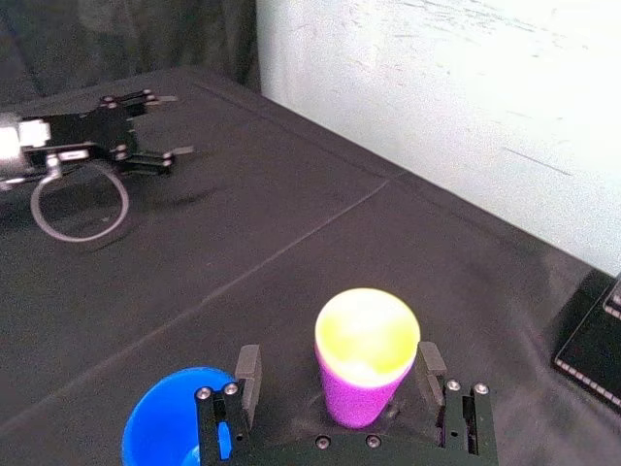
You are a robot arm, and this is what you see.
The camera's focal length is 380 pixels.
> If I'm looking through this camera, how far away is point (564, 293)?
Close to 38.2 cm.
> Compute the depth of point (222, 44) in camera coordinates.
Its depth is about 87.7 cm.
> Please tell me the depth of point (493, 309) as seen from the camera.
That's 36.5 cm.
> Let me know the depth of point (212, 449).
13.5 cm or so.
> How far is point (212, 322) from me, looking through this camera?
It's roughly 34.7 cm from the lens.
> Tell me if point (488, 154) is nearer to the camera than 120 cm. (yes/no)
Yes.
